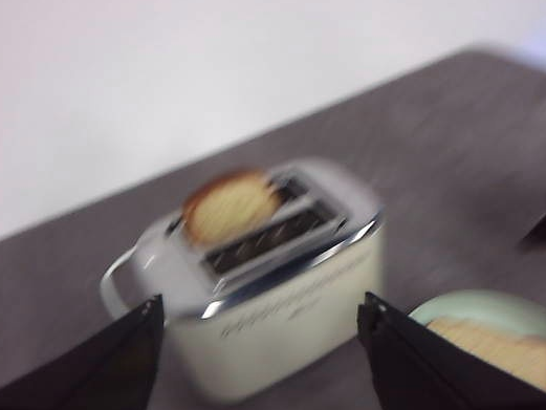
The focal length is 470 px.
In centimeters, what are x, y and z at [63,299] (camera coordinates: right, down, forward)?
(-31.1, 14.0, 70.1)

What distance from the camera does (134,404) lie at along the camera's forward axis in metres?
0.11

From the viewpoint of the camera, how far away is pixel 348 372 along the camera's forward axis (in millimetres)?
553

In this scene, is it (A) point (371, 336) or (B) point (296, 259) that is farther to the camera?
(B) point (296, 259)

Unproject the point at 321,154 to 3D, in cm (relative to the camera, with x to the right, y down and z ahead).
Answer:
(9.0, -9.4, 88.8)

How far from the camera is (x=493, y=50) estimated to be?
3.642 feet

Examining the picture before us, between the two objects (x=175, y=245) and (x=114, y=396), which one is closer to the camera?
(x=114, y=396)

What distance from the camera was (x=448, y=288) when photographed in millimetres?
625

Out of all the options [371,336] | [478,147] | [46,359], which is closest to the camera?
[371,336]

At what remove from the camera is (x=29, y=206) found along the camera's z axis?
827 millimetres

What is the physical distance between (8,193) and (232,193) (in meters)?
0.51

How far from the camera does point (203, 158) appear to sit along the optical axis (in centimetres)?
93.0

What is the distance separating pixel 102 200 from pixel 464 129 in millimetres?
679

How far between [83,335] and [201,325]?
0.31m

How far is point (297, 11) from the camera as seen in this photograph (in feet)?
2.92

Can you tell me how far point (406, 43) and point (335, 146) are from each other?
0.35 meters

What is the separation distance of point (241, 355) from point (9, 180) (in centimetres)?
54.7

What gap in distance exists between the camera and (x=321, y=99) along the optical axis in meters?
1.03

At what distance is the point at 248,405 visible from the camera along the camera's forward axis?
21.27 inches

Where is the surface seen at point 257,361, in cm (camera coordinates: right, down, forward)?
(-1.6, 16.2, 49.0)

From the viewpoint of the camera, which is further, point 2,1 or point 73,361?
point 2,1

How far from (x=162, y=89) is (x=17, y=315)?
432 millimetres

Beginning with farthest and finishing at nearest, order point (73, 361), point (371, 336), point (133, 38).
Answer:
point (133, 38) > point (371, 336) > point (73, 361)
